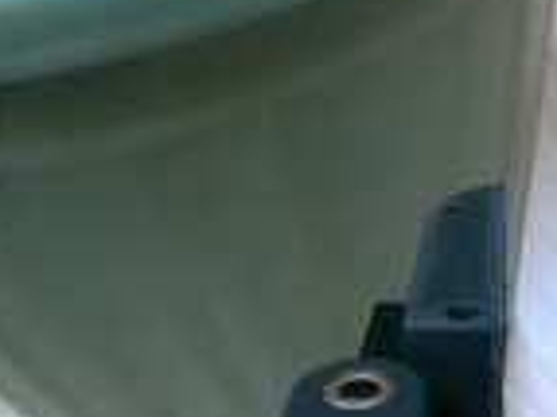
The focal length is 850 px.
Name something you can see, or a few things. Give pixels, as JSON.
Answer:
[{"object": "bucket wall", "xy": [157, 204]}]

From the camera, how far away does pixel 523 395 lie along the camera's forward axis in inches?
10.41

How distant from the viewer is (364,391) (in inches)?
2.82

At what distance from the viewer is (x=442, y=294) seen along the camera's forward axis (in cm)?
7.6

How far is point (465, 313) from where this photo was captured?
73 mm
